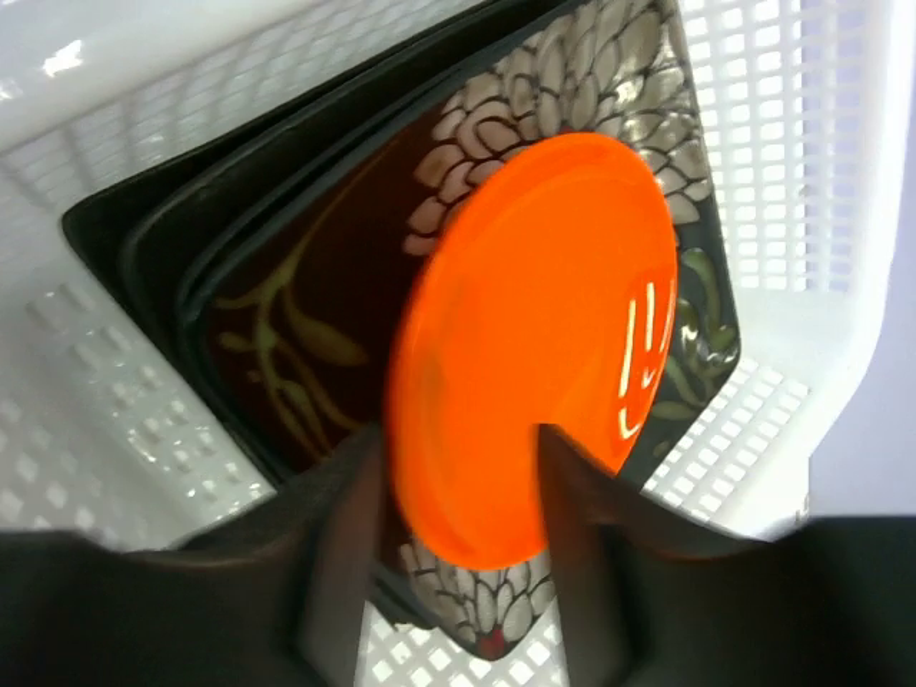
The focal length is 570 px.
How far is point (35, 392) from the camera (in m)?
0.16
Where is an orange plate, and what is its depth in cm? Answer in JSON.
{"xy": [537, 344], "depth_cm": 18.2}
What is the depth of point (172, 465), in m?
0.19
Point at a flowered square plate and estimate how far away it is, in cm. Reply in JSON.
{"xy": [461, 132], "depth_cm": 15.7}
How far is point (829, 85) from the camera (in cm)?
22.9
